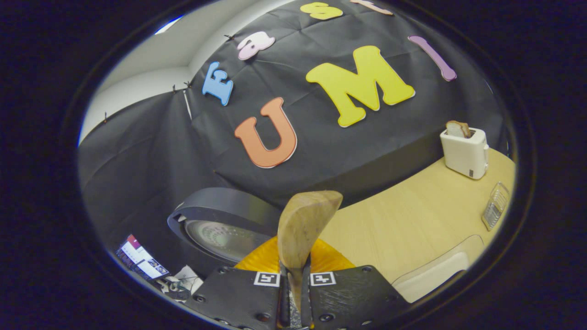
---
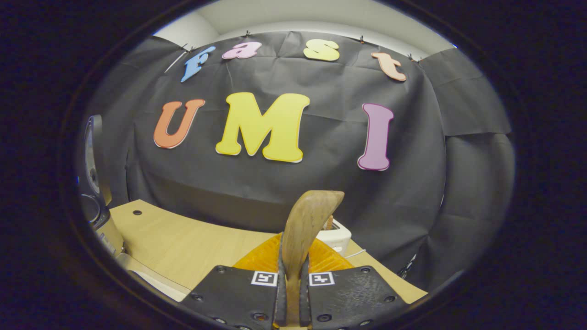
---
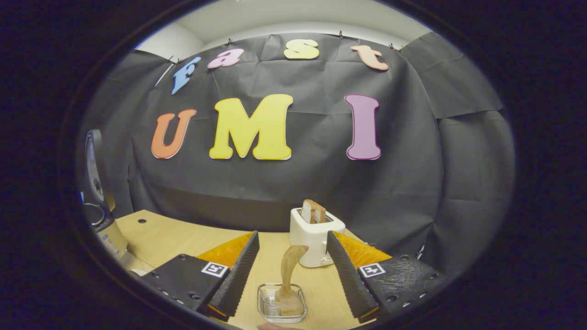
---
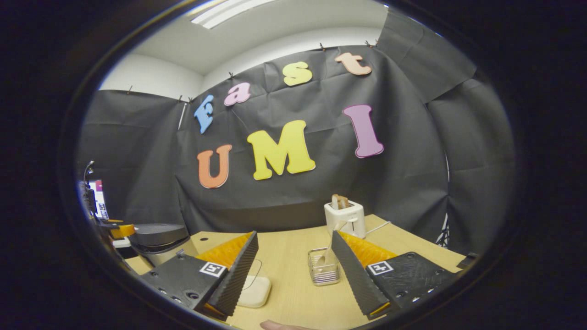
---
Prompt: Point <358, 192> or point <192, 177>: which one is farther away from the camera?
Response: point <192, 177>

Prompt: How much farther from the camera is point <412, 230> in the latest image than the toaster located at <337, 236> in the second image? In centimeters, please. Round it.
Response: 27

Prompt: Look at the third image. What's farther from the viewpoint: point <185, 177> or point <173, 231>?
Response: point <185, 177>

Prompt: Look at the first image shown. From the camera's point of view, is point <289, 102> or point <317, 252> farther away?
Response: point <289, 102>

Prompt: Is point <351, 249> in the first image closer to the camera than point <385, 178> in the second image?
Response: Yes.

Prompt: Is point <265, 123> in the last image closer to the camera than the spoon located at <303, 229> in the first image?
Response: No.

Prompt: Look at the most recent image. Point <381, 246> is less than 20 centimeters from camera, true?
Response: No.

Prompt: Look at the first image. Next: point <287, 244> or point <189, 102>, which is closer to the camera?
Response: point <287, 244>

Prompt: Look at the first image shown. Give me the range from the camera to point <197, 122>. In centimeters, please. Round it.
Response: 76

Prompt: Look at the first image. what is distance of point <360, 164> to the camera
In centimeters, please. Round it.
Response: 56

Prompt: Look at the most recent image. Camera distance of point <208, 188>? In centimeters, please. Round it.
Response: 89

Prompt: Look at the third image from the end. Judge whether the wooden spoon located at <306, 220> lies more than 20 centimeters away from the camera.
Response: No.

